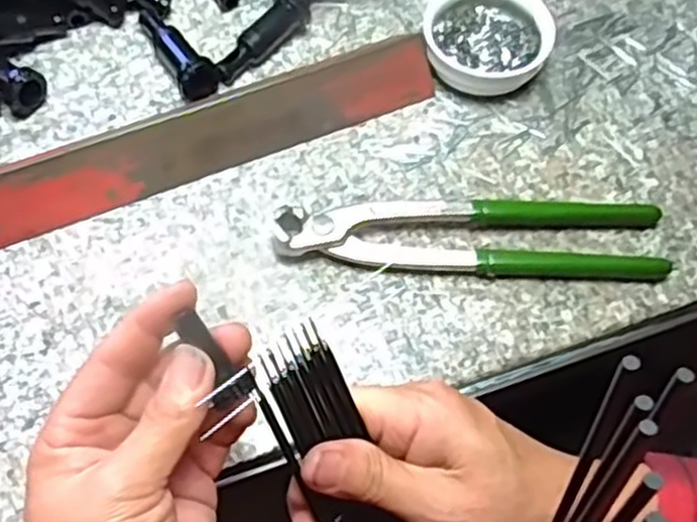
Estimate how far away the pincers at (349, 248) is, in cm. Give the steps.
Edges: (274, 251), (669, 261)
Actual size ≈ 20.2 cm
Apparent size = √((669 − 274)² + (261 − 251)²) = 395 px
Focal length ≈ 770 px
Depth = focal length × actual size ÷ apparent size = 770 × 20.2 ÷ 395 = 39.4 cm
